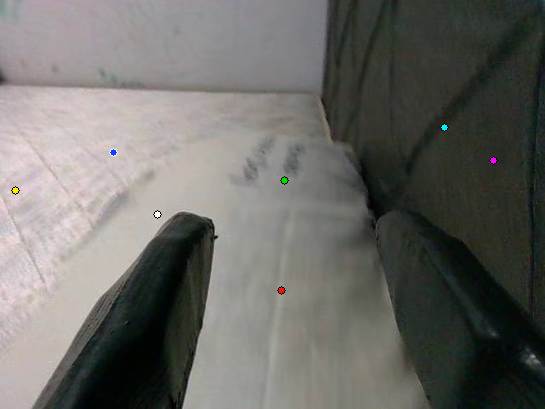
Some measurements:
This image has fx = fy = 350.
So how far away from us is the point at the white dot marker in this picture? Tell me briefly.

Looks like 12.8 inches.

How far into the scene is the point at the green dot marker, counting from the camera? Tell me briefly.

I'd say 14.4 inches.

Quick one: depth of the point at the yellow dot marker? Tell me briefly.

Roughly 26.0 inches from the viewpoint.

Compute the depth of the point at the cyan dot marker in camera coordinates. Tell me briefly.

Approximately 9.8 inches.

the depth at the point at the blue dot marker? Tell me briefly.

Maybe 31.7 inches.

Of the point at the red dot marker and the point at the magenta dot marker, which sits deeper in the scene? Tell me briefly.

The point at the red dot marker.

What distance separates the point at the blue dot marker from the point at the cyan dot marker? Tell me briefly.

Straight line: 29.5 inches.

